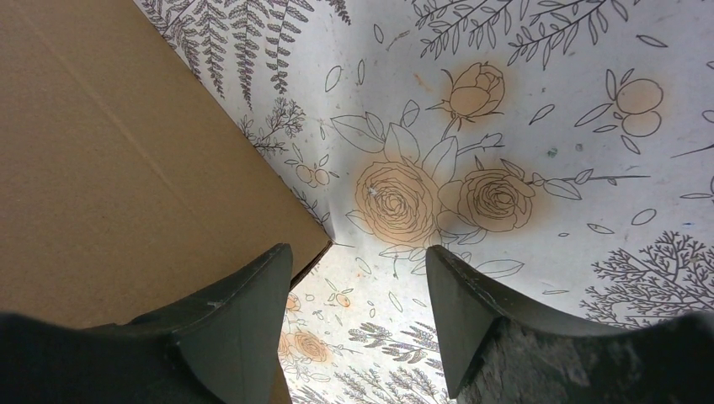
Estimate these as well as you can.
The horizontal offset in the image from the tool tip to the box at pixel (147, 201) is 7.7 centimetres left.
